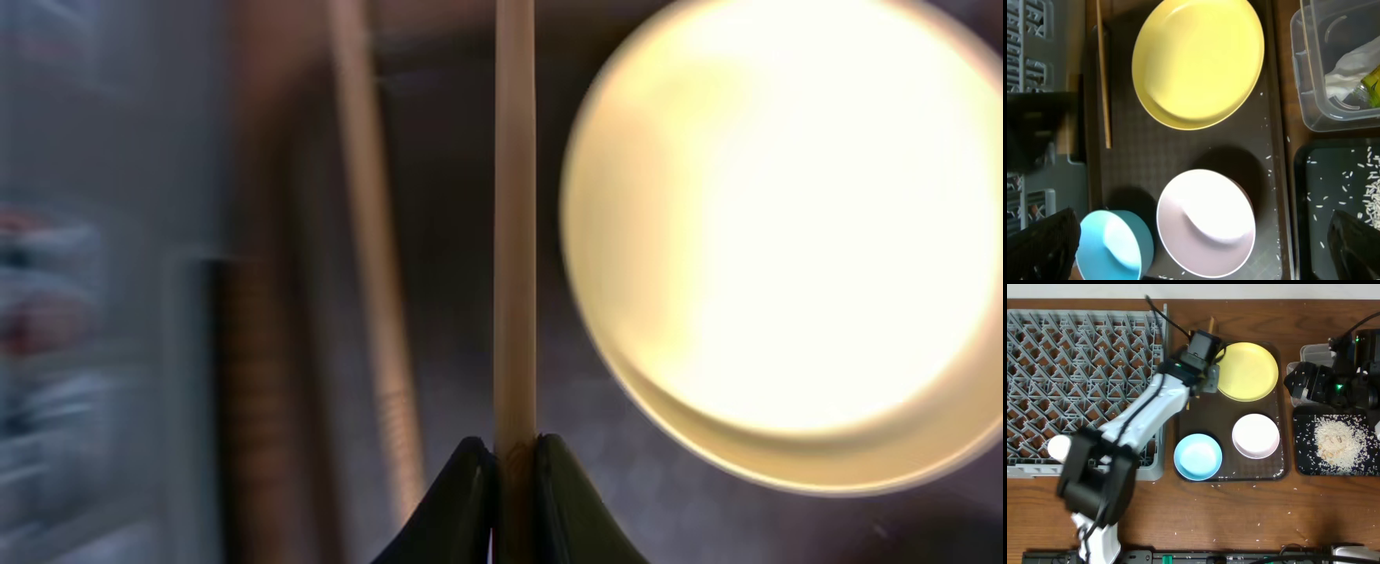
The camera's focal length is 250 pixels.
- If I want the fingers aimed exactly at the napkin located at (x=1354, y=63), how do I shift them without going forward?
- Right 148 mm and up 37 mm.
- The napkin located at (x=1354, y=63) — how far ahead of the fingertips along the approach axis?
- 181 mm.
